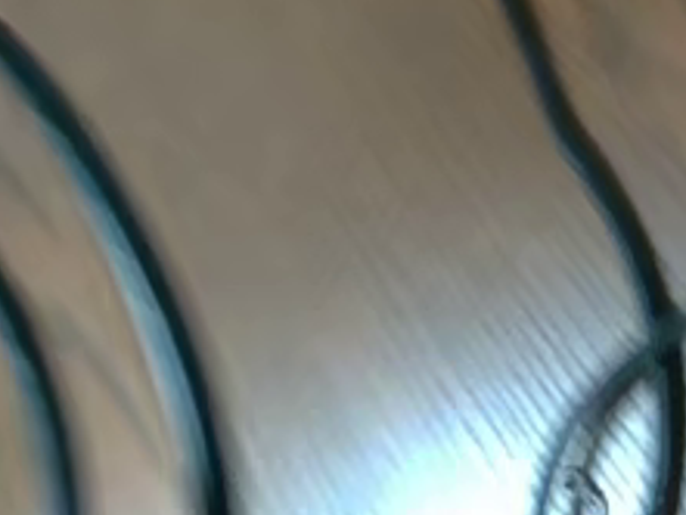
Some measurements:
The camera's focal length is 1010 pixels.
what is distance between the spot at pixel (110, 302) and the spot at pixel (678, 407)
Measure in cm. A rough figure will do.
Around 20 cm.
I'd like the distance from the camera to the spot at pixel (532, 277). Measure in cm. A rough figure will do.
Around 24 cm.
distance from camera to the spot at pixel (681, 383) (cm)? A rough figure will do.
Around 22 cm.
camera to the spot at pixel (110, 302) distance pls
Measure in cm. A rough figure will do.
Around 34 cm.
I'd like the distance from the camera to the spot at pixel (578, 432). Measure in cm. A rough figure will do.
Around 23 cm.
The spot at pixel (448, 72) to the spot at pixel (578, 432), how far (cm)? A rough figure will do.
Around 10 cm.
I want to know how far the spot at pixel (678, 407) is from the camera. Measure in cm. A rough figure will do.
Around 22 cm.
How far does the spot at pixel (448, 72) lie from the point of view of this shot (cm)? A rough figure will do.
Around 26 cm.
